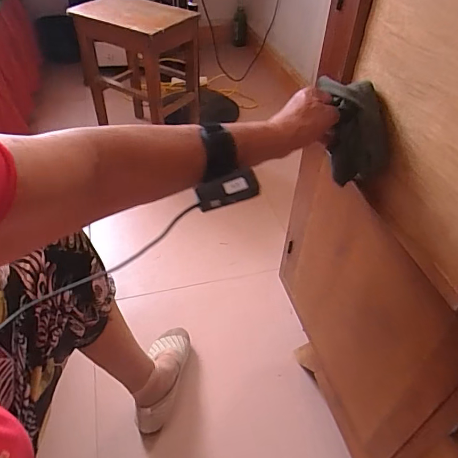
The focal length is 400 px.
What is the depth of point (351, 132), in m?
0.513
